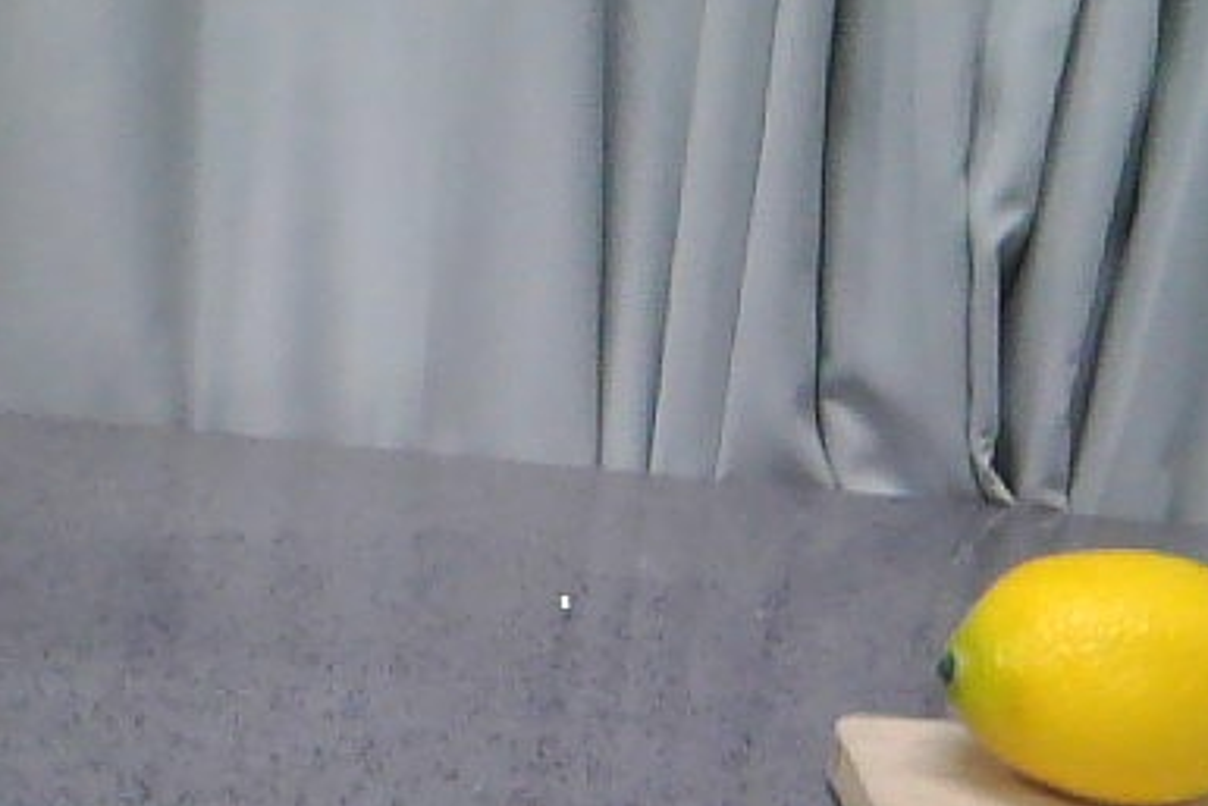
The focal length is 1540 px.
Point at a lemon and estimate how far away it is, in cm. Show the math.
Position in the image: (1121, 672)
Edges: (1117, 550), (1117, 804)
Apparent size = 804 - 550 = 254 px
Actual size ≈ 6.3 cm
Depth = focal length · actual size / apparent size = 1540 · 6.3 / 254 = 38.2 cm
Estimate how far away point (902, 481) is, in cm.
76.3
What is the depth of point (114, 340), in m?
0.725
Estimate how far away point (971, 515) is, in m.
0.735
